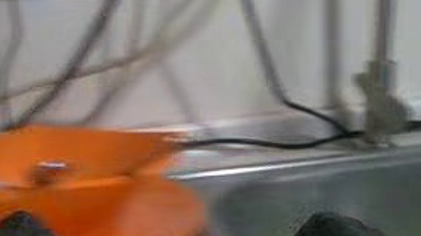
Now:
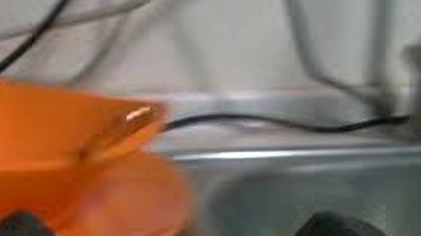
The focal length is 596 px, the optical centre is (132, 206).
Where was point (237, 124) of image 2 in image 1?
[224, 147]
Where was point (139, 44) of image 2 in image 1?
[137, 87]
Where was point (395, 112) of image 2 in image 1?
[350, 128]
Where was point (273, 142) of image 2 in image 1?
[256, 159]
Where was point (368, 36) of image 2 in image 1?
[323, 67]
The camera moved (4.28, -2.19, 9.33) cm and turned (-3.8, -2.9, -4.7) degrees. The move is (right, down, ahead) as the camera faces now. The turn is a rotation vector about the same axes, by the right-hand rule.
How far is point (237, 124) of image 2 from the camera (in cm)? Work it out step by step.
In image 1: (224, 147)
Lens distortion: small
Corrected for the turn = (224, 147) rotated by (3.8, 2.9, 4.7) degrees = (262, 115)
Shift in x = 262 - 237 = 25 px
Pixels from centre = 262 - 132 = 130 px
Depth = (focal length * move right - pixels from centre * move ahead) / shift = (596 * 4.28 - 130 * 9.33) / 25 = (2550.88 - 1212.9) / 25 = 1337.98 / 25 = 53.5 cm
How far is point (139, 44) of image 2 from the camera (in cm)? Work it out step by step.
In image 1: (137, 87)
Lens distortion: small
Corrected for the turn = (137, 87) rotated by (3.8, 2.9, 4.7) degrees = (179, 47)
Shift in x = 179 - 139 = 40 px
Pixels from centre = 179 - 132 = 47 px
Depth = (focal length * move right - pixels from centre * move ahead) / shift = (596 * 4.28 - 47 * 9.33) / 40 = (2550.88 - 438.51) / 40 = 2112.37 / 40 = 52.8 cm
